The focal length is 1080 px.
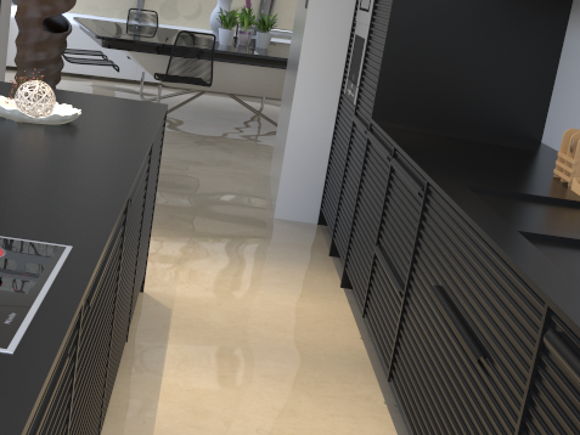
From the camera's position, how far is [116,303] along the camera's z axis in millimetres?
2869

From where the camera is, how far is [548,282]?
2.53m

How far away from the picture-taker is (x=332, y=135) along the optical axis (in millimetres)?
6715

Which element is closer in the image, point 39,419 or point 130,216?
point 39,419

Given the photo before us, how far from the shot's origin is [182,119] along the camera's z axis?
34.7 ft

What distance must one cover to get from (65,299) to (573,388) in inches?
40.7

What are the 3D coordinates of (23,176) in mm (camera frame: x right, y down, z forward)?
(-691, -107, 2755)

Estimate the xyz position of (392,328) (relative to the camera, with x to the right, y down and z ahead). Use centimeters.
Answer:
(38, 42, 408)

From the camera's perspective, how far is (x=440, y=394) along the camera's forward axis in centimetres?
321

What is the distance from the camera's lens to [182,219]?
6375 mm

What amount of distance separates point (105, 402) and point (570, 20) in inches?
123

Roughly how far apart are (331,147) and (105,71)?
6.71 meters

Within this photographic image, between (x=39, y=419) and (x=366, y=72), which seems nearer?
(x=39, y=419)

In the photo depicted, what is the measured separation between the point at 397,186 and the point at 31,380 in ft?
10.0

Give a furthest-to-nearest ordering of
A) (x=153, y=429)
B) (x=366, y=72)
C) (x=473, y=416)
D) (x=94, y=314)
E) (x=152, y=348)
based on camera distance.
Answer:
(x=366, y=72) > (x=152, y=348) > (x=153, y=429) > (x=473, y=416) > (x=94, y=314)

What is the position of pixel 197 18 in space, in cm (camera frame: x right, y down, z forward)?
(-115, -247, 1346)

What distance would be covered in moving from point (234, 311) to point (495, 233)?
1997 mm

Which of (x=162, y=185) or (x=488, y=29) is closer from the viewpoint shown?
(x=488, y=29)

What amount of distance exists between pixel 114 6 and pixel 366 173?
8.64m

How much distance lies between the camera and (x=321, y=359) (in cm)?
435

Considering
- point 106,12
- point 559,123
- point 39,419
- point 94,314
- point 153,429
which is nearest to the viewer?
point 39,419

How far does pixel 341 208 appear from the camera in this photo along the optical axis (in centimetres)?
589

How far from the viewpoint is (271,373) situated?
13.4 ft
